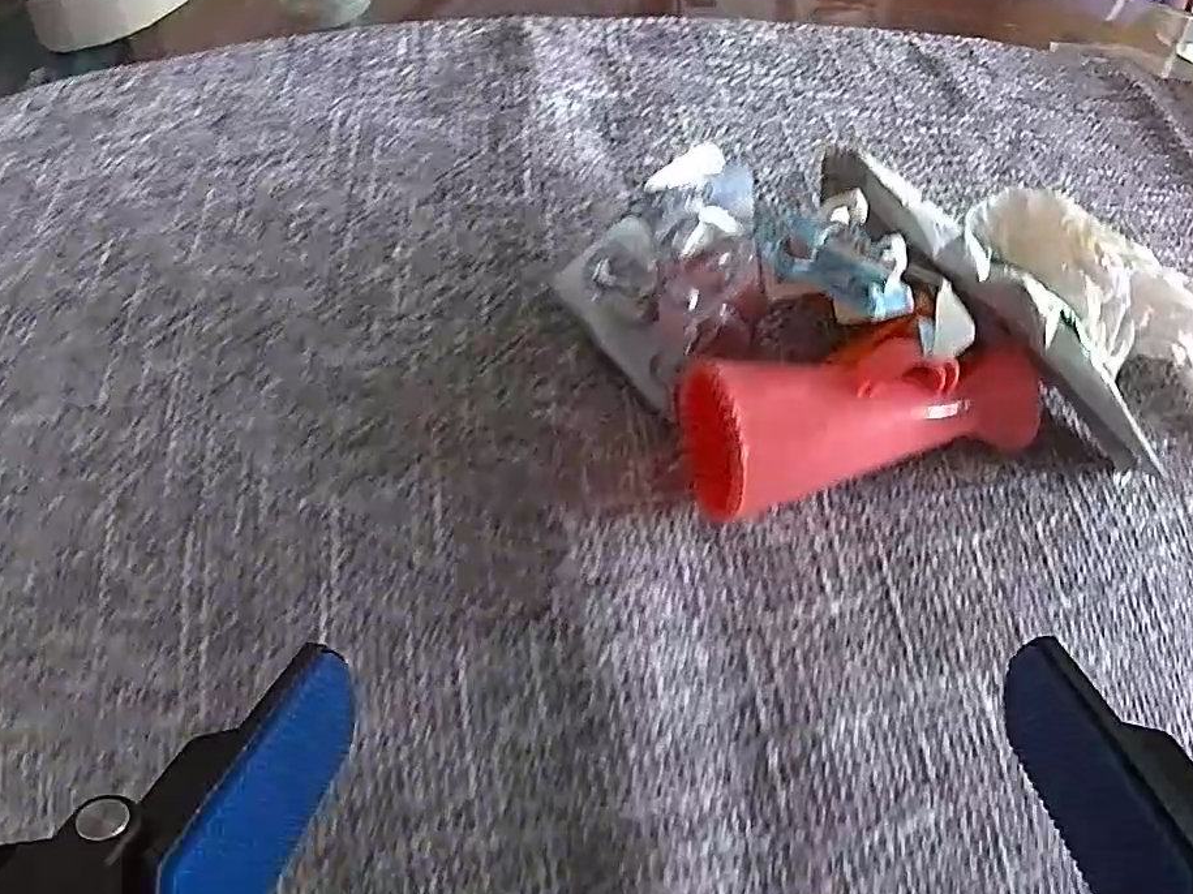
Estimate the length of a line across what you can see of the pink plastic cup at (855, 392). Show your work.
Physical size ≈ 3.0 cm
Opposite edges: (846, 343), (872, 474)
Apparent size = √((872 - 846)² + (474 - 343)²) = 134 px
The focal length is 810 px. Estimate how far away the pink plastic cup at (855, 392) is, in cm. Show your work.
Distance = focal length · physical size / apparent size = 810 · 3.0 / 134 = 18.1 cm
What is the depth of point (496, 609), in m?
0.171
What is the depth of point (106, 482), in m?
0.168
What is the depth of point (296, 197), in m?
0.227
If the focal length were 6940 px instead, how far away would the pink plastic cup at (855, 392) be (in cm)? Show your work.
Distance = focal length · physical size / apparent size = 6940 · 3.0 / 134 = 155.4 cm
